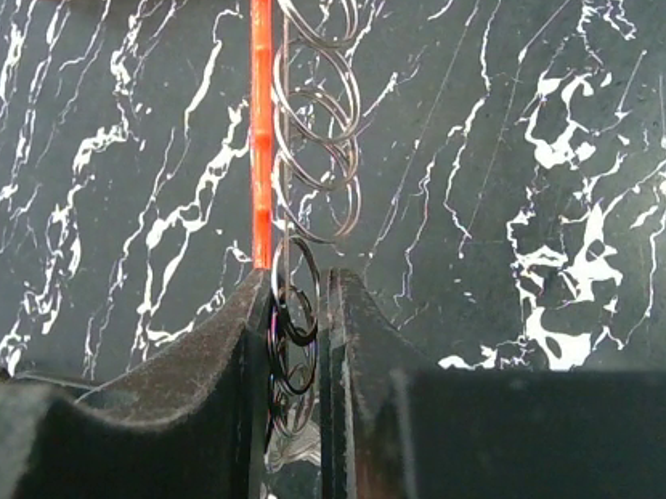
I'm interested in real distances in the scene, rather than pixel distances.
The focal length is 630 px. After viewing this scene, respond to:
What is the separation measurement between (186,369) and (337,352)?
22 mm

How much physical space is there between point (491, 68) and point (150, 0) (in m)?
0.267

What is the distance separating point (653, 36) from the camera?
24.7cm

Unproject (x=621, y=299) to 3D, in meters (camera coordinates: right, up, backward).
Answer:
(0.114, -0.019, -0.249)

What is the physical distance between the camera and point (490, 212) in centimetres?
28.2

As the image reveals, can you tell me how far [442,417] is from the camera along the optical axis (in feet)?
0.108

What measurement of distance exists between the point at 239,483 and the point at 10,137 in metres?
0.542

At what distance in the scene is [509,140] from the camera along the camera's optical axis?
279 millimetres

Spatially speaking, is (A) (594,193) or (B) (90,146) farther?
(B) (90,146)

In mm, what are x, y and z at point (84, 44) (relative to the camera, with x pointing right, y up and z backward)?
(-192, 158, -475)

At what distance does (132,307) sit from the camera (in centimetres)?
41.7

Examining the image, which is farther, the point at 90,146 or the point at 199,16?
the point at 90,146

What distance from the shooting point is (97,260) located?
17.44 inches

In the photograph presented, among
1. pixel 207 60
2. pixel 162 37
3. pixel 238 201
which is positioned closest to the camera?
pixel 238 201

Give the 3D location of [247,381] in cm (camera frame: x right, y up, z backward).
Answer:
(-1.1, -1.6, -8.0)

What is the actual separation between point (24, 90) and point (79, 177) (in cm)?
12.1

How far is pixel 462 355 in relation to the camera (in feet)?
0.936

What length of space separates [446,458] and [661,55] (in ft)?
0.861

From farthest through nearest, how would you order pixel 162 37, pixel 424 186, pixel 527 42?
pixel 162 37
pixel 424 186
pixel 527 42

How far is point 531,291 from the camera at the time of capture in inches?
10.60

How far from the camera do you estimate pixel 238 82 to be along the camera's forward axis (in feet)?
1.239

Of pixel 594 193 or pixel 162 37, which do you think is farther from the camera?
pixel 162 37

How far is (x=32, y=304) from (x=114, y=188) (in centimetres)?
12.4
